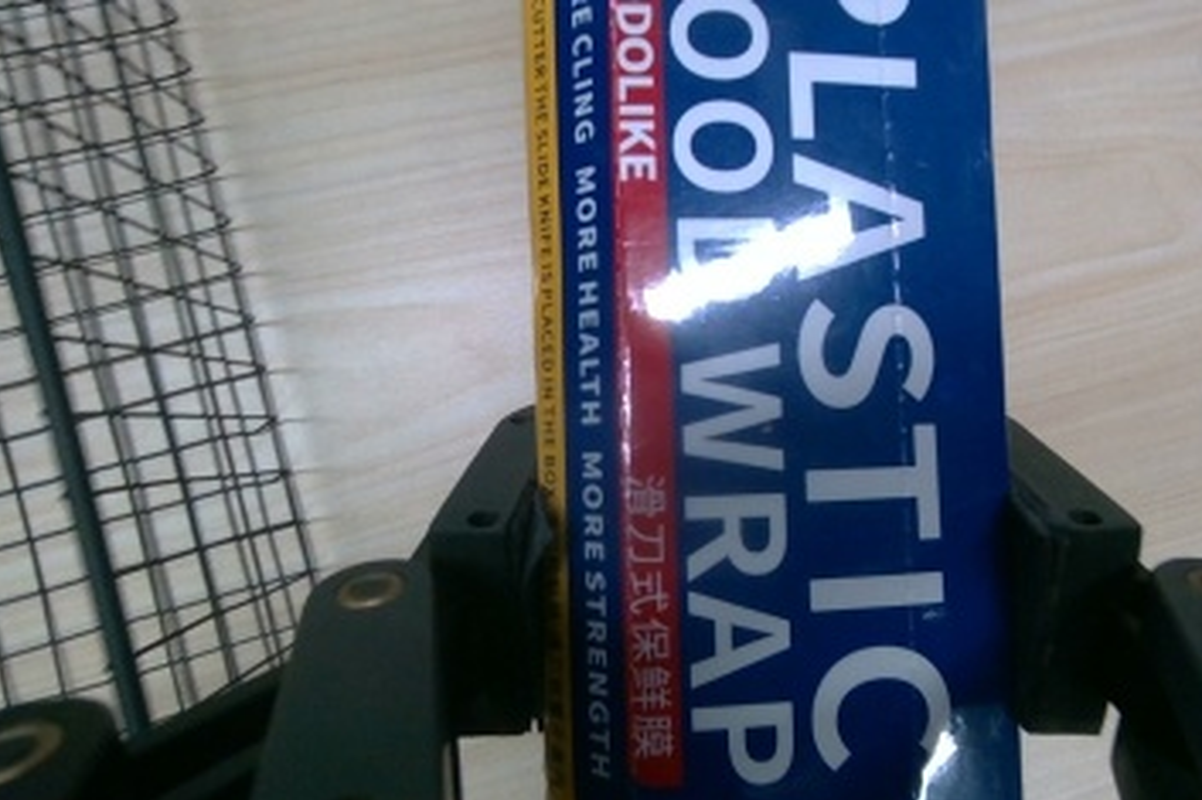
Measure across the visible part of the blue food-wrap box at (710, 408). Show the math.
True size ≈ 4.9 cm
Edge pixels: (540, 414), (1002, 399)
Apparent size = √((1002 - 540)² + (414 - 399)²) = 462 px
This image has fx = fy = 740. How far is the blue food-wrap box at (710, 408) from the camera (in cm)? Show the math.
Distance from the camera = focal length × true size / apparent size = 740 × 4.9 / 462 = 7.8 cm
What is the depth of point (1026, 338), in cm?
20.7
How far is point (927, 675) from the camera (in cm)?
7.4
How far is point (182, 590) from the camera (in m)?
0.19
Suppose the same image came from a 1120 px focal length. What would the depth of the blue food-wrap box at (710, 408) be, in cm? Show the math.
Distance from the camera = focal length × true size / apparent size = 1120 × 4.9 / 462 = 11.9 cm
